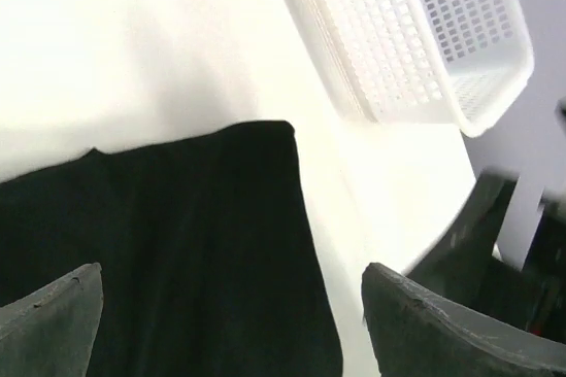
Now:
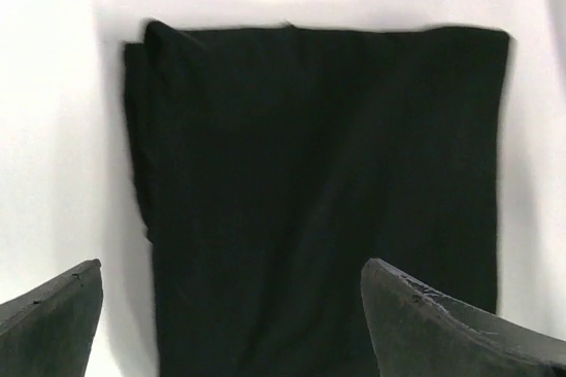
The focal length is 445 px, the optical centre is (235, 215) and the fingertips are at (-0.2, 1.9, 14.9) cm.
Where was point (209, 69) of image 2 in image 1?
[18, 223]
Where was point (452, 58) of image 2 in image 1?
[247, 151]
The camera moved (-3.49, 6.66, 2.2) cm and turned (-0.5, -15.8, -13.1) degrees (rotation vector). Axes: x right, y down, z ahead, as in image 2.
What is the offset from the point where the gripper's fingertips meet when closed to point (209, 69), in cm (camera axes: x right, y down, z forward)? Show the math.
In image 1: (18, 223)
Lens distortion: small
Corrected for the turn = (18, 223) rotated by (0.5, 15.8, 13.1) degrees = (158, 187)
Disparity in y = 187 − 69 = 118 px
Pixels from centre = 187 − 215 = -28 px
Depth = (focal length × move down − pixels from centre × move ahead) / disparity = (445 × 6.66 − (-28) × 2.2) / 118 = (2963.7 − (-61.6)) / 118 = 3025.3 / 118 = 25.6 cm
Right of the camera = (x − centre x) × depth / focal length = (209 − 235) × 25.6 / 445 = -1.5 cm
Down from the camera = (y − centre y) × depth / focal length = (69 − 215) × 25.6 / 445 = -8.4 cm
From the fingertips = (right, down, depth) − fingertips = (-1.5, -8.4, 25.6) − (-0.2, 1.9, 14.9) = (-1.3, -10.3, 10.7) cm
Would the fingertips close on that exact spot? no
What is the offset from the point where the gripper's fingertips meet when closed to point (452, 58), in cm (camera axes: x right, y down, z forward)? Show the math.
In image 1: (247, 151)
Lens distortion: small
Corrected for the turn = (247, 151) rotated by (0.5, 15.8, 13.1) degrees = (389, 163)
Disparity in y = 163 − 58 = 105 px
Pixels from centre = 163 − 215 = -52 px
Depth = (focal length × move down − pixels from centre × move ahead) / disparity = (445 × 6.66 − (-52) × 2.2) / 105 = (2963.7 − (-114.4)) / 105 = 3078.1 / 105 = 29.3 cm
Right of the camera ≈ 14.4 cm
Down from the camera ≈ -10.5 cm
From the fingertips = (right, down, depth) − fingertips = (14.4, -10.5, 29.3) − (-0.2, 1.9, 14.9) = (14.6, -12.4, 14.4) cm
Would the fingertips close on that exact spot? no
